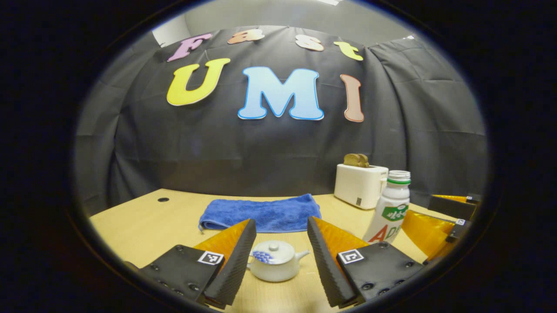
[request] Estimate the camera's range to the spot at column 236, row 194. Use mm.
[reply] Roughly 639 mm from the viewpoint.
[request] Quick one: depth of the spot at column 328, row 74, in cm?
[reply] Close to 62.4 cm.
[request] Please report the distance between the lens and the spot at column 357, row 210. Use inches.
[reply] About 17.8 in from the camera.
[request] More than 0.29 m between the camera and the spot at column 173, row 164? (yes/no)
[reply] Yes
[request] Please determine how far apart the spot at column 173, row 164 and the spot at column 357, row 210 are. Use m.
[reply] Around 0.888 m, point to point.
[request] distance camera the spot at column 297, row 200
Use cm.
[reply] That's 51.3 cm.
